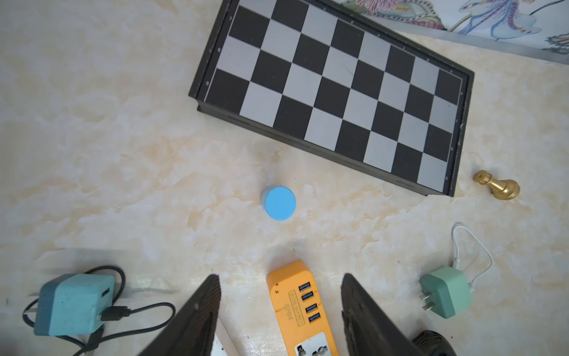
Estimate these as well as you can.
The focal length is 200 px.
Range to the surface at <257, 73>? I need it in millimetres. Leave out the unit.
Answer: 210
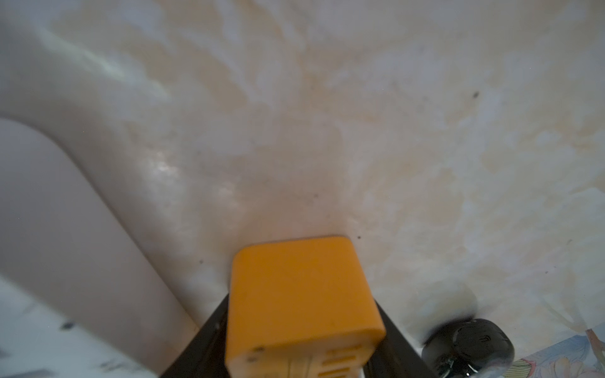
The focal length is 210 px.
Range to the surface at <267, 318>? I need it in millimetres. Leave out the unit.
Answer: 61
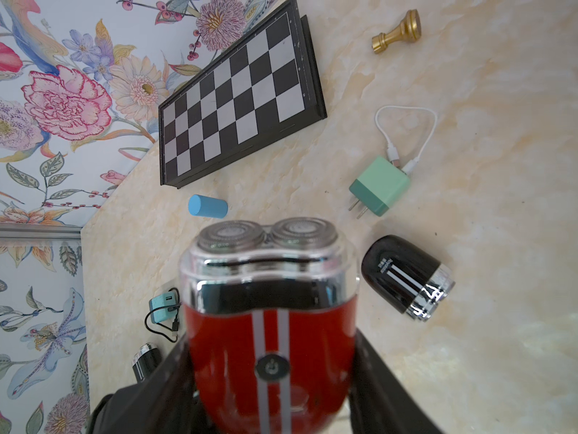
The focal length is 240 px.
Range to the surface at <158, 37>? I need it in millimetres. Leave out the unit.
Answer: 383
